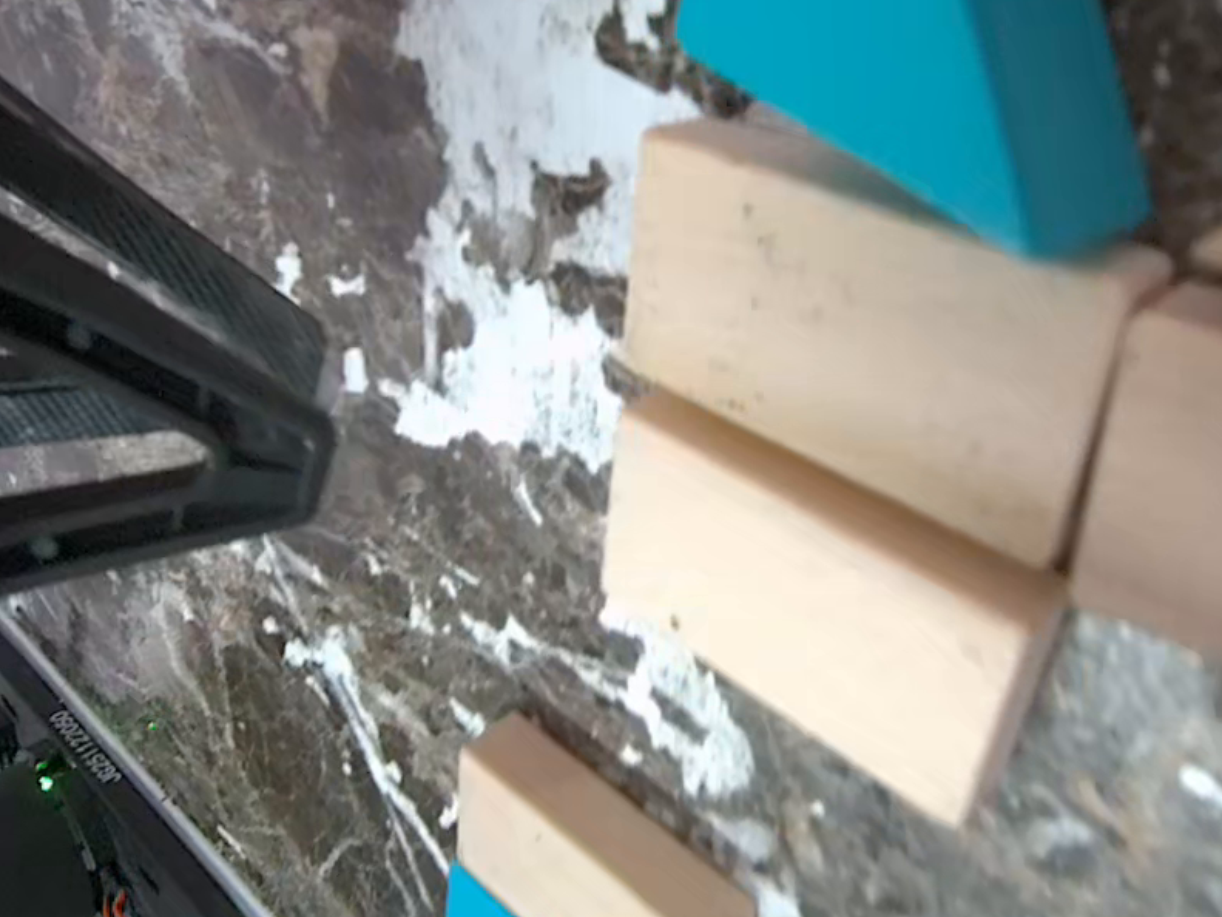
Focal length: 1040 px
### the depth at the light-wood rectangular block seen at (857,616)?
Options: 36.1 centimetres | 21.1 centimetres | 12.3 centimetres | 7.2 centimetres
12.3 centimetres

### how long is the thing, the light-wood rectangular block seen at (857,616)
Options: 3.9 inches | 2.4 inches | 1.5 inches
2.4 inches

